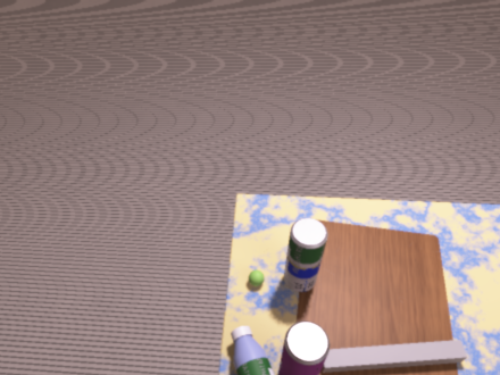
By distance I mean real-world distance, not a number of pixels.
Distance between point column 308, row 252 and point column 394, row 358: 193 mm
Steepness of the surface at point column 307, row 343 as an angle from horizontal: 0 deg
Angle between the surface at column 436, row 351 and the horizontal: 0 deg
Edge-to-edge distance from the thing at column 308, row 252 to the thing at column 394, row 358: 103 mm
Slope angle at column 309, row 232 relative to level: 0 deg
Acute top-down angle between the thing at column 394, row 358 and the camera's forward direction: 85 deg
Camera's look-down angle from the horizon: 47 deg
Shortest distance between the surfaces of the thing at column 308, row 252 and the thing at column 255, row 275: 33 mm
